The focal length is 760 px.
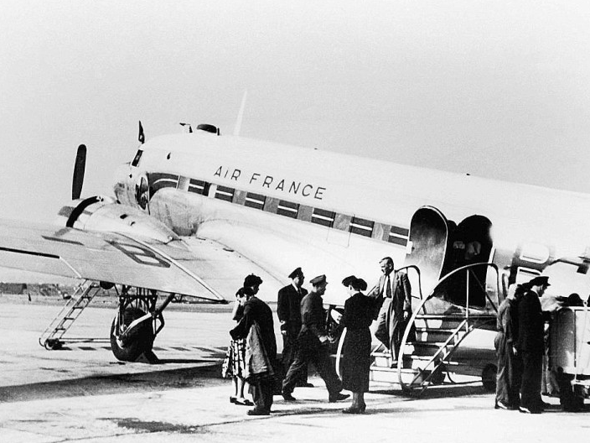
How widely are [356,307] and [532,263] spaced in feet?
7.91

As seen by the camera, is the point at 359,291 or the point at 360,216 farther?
the point at 360,216

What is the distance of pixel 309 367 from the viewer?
11.4 m

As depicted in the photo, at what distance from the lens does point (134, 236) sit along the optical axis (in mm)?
12497

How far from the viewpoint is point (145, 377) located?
10906 millimetres

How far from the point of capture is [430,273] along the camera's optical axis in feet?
34.6

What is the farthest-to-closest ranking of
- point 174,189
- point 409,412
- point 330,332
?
1. point 174,189
2. point 330,332
3. point 409,412

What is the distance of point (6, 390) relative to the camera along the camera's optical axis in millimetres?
9589

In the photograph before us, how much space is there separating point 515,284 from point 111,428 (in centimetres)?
519

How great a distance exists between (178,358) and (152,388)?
129 inches

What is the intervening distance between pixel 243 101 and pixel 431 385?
4.90 metres

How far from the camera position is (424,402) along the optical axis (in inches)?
368

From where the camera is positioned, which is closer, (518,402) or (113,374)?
(518,402)

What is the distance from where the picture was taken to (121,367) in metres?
11.8

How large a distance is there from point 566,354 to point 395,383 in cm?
213

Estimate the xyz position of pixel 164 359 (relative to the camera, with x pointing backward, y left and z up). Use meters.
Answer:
(-13.15, 2.25, -2.38)

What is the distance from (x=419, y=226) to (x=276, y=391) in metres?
3.09

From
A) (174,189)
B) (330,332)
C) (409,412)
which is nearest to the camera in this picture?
(409,412)

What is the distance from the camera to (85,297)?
13.4 m

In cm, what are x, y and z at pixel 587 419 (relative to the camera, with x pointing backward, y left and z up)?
(-851, -326, -220)

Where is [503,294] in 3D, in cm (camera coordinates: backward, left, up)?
(-979, -267, -93)

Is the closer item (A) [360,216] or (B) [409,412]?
(B) [409,412]

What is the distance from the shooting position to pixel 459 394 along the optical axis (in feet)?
32.8
